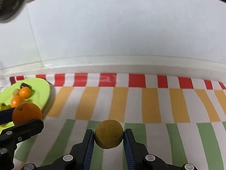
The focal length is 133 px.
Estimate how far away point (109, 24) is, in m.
0.277
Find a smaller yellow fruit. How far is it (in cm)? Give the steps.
Location: (108, 136)
Endpoints: (94, 134), (123, 134)
Span in pixels = 123 - 94 = 29 px
Actual span ~ 2.6 cm
Depth = focal length * actual span / span in pixels = 133 * 2.6 / 29 = 11.9 cm
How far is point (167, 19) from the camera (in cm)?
24.8
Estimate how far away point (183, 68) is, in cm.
30.9
